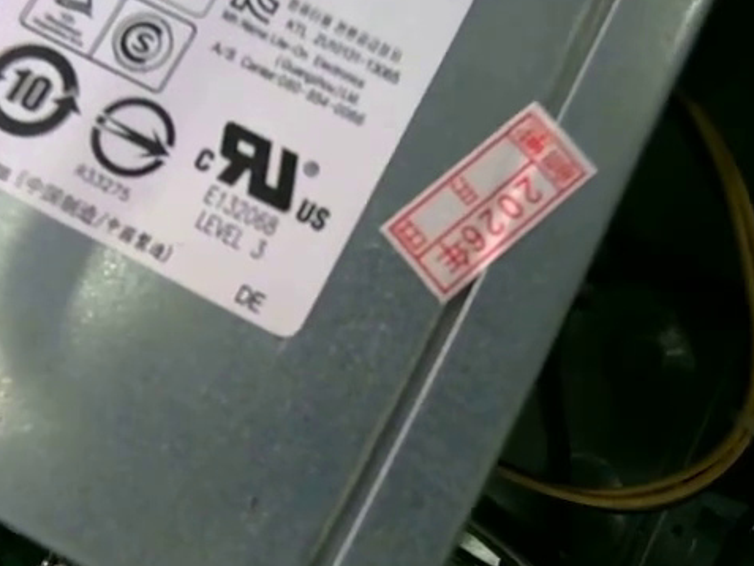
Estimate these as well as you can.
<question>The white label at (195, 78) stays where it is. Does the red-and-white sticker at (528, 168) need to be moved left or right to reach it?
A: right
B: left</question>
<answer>B</answer>
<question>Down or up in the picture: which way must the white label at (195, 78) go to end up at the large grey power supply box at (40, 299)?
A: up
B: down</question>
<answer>B</answer>
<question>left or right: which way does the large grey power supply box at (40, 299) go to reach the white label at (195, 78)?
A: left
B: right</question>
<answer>B</answer>
